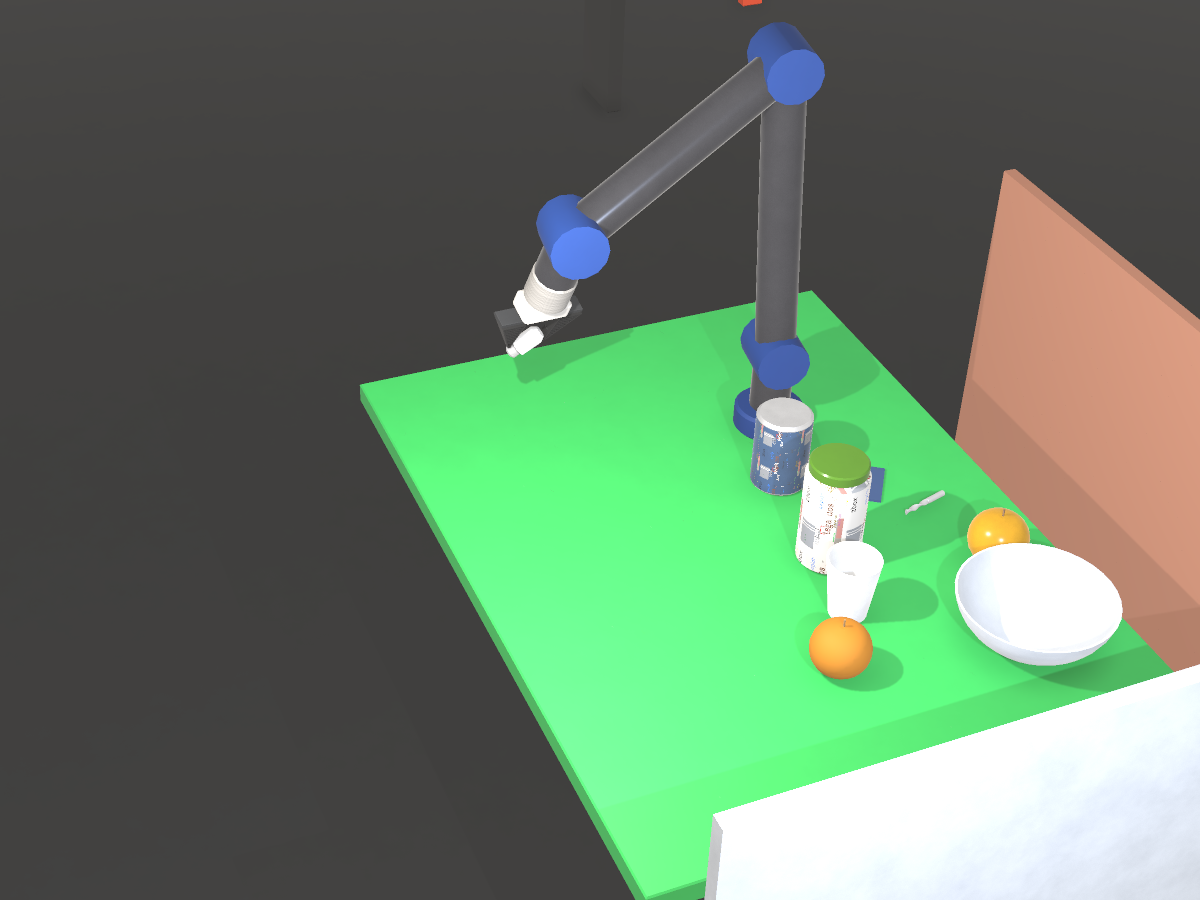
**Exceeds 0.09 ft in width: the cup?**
Yep

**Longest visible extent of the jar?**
0.5 ft

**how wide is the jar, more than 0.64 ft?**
Nope

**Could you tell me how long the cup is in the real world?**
0.3 ft

